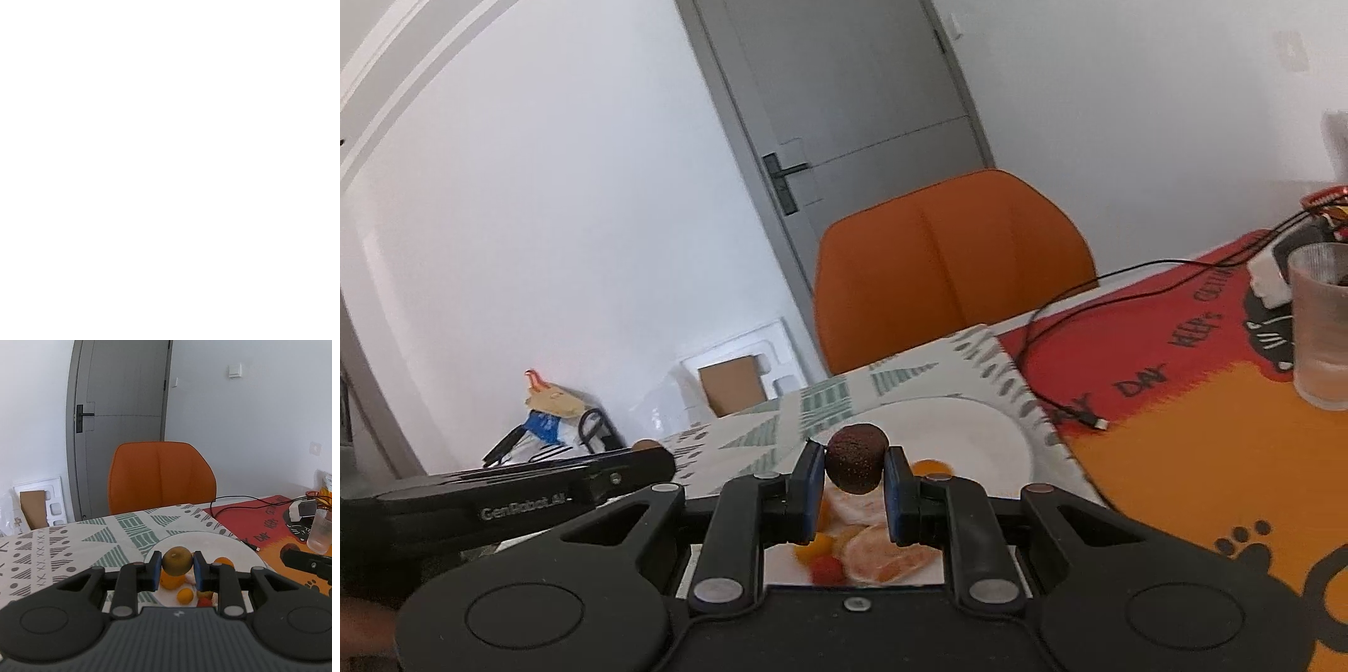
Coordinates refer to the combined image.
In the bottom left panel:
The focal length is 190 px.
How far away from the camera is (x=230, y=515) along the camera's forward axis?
1.782 feet

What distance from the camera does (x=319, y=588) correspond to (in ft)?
0.870

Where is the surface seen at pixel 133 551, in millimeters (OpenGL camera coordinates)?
(-65, -88, -365)

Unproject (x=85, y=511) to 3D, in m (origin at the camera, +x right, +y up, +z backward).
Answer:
(-0.746, -0.047, -1.636)

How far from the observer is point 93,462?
150.9cm

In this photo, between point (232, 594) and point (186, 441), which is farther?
point (186, 441)

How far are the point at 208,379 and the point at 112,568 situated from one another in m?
1.267

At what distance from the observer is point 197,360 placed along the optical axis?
109.6 cm

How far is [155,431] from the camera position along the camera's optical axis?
1661 millimetres

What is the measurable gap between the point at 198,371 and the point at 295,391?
0.791m

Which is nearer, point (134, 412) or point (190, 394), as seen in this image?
point (190, 394)

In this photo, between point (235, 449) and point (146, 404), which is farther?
point (146, 404)

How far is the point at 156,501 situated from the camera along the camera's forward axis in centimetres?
79.0

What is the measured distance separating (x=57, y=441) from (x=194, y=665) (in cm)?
164.7

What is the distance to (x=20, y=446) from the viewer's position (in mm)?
1151

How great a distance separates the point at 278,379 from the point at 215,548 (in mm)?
858

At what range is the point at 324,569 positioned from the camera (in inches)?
4.32
